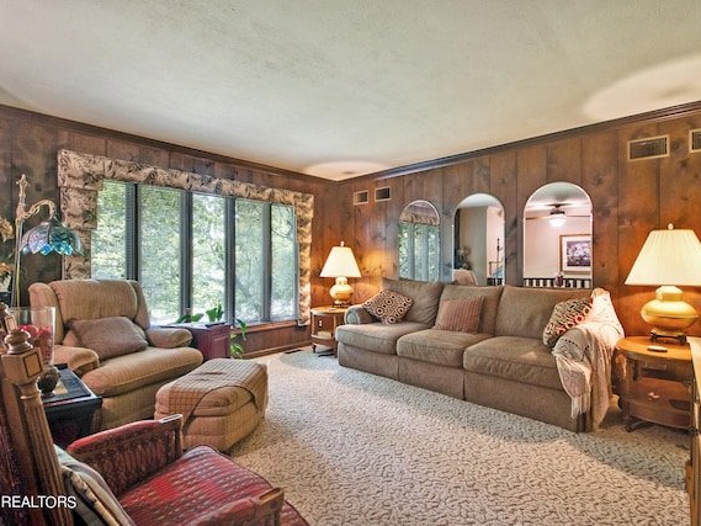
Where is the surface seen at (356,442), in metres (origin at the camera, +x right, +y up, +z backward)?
(0.04, -1.21, -2.55)

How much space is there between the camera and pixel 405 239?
513cm

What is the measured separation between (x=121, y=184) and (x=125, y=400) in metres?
2.22

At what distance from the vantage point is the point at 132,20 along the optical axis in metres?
1.99

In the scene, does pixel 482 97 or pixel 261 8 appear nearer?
pixel 261 8

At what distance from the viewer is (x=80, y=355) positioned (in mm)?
2567

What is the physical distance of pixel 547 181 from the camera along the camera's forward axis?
12.4 feet

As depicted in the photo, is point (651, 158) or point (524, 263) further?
point (524, 263)

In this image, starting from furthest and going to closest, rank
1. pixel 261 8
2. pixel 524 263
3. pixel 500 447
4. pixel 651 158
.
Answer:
pixel 524 263 → pixel 651 158 → pixel 500 447 → pixel 261 8

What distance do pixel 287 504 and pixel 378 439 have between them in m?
1.46

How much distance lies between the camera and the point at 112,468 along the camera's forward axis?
1.36 m

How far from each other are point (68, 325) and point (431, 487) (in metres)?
2.88

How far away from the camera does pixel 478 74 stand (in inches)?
99.8

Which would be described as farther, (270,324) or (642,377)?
(270,324)

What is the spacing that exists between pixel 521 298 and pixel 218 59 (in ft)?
10.4

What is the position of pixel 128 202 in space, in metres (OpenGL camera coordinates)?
(-2.22, 0.61, -3.87)

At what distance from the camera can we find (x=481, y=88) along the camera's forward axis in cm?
273

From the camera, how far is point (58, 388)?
5.93 feet

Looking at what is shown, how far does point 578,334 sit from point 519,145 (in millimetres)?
2107

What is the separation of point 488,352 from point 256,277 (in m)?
3.05

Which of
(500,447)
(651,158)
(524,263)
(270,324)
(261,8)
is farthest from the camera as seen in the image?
(270,324)

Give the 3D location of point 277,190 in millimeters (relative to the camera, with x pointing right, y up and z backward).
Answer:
(-955, 960, -5041)

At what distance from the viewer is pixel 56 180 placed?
11.3ft
